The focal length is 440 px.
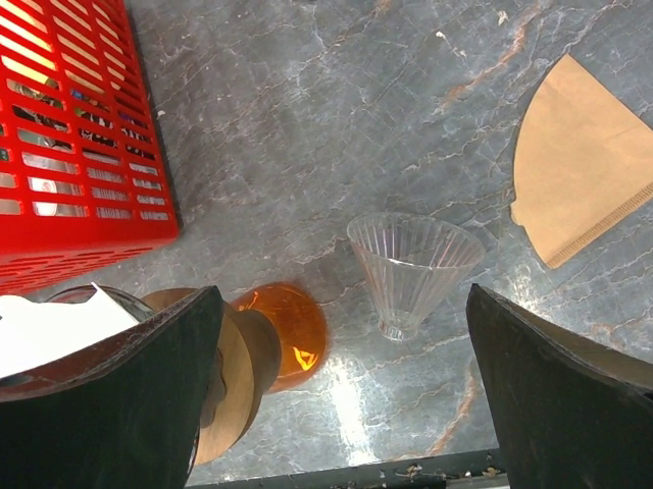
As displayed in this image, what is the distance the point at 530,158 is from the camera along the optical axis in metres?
0.318

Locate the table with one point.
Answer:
(327, 122)

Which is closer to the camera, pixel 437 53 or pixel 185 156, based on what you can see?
pixel 437 53

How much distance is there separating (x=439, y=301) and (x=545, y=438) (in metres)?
0.230

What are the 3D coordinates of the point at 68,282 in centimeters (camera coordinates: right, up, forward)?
(-26.3, -3.9, 46.1)

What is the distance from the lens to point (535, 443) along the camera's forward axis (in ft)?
0.310

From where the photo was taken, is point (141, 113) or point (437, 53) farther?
point (141, 113)

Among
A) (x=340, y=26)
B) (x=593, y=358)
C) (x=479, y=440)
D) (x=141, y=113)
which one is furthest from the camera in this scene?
(x=141, y=113)

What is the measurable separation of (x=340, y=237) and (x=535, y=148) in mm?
166

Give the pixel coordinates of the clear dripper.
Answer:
[413,267]

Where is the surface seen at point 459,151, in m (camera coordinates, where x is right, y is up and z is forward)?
(0.104, 0.073, 0.339)

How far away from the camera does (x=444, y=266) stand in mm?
329

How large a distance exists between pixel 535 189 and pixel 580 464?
27.6 cm

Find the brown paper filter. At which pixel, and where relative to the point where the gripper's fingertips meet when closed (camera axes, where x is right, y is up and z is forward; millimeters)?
(587, 158), offset (182, 80, 157)

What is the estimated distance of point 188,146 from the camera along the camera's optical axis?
1.377ft

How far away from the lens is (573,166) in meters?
0.309

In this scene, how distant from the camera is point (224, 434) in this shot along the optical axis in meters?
0.225

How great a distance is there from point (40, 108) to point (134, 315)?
191 millimetres

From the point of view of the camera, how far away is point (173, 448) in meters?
0.111

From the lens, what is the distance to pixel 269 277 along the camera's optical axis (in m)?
0.389
